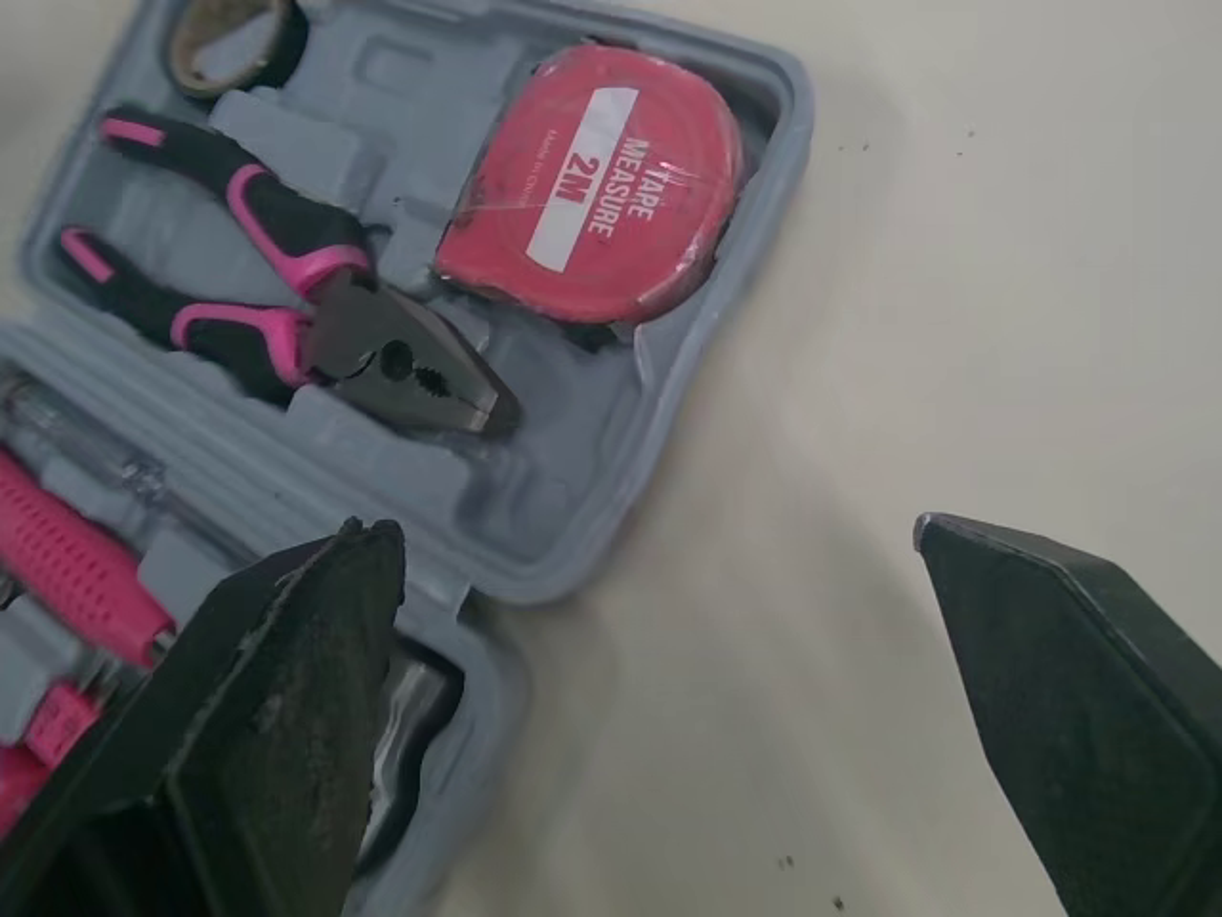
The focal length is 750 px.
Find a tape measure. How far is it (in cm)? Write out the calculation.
Position in the image: (596, 209)
Endpoints: (552, 316), (652, 57)
Apparent size = √((652 − 552)² + (316 − 57)²) = 278 px
Actual size ≈ 5.6 cm
Depth = focal length × actual size / apparent size = 750 × 5.6 / 278 = 15.1 cm
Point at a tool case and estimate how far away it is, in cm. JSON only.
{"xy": [392, 104], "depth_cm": 19.0}
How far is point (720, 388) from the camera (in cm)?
15.5
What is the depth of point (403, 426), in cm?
16.4
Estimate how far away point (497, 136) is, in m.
0.16
